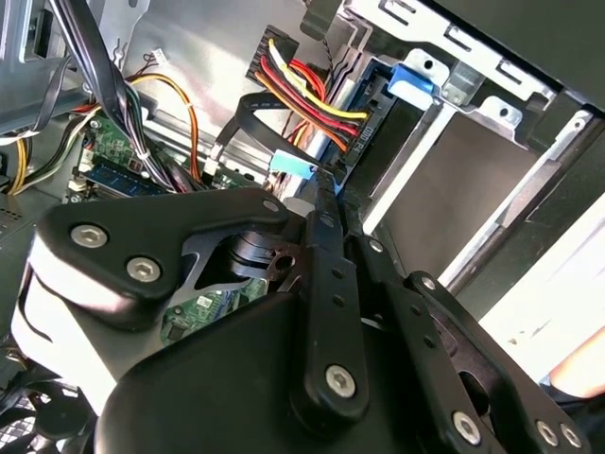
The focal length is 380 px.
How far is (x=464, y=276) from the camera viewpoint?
0.540 ft

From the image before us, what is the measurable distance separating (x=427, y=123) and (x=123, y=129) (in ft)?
0.579

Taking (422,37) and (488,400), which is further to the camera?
(422,37)

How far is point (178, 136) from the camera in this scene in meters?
0.305

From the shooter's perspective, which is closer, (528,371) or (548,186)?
(548,186)

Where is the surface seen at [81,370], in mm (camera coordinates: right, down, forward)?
(-40, 27, 68)

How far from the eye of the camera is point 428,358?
0.077m

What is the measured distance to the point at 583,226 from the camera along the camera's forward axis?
13.50 inches

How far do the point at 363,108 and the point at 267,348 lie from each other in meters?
0.111

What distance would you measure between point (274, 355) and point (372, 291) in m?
0.041

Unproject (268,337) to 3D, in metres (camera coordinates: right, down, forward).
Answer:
(-0.006, 0.022, 0.074)

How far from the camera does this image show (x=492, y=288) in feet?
0.534

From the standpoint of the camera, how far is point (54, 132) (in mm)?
303

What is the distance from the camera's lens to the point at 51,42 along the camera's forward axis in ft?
0.886

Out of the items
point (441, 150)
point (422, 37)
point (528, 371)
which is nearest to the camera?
point (422, 37)

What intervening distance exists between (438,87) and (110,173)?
10.09 inches

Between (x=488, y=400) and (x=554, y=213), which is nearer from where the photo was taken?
(x=488, y=400)

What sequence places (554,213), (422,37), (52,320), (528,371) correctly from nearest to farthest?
1. (52,320)
2. (422,37)
3. (554,213)
4. (528,371)

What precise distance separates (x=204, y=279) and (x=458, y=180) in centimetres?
18.4

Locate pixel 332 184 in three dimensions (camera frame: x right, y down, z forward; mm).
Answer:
(13, -16, 152)

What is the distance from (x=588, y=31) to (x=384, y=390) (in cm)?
12.8

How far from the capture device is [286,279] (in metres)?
0.106

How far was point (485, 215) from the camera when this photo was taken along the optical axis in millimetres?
193
